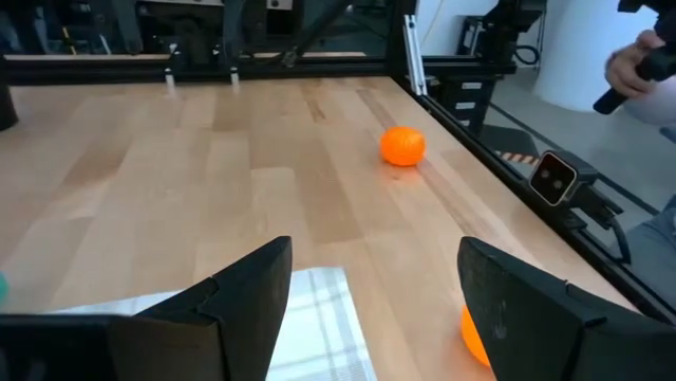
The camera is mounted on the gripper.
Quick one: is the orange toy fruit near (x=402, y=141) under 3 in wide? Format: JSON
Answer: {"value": true}
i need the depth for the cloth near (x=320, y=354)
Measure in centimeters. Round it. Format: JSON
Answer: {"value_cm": 21}
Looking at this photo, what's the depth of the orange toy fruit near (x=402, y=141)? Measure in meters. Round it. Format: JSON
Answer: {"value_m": 0.39}
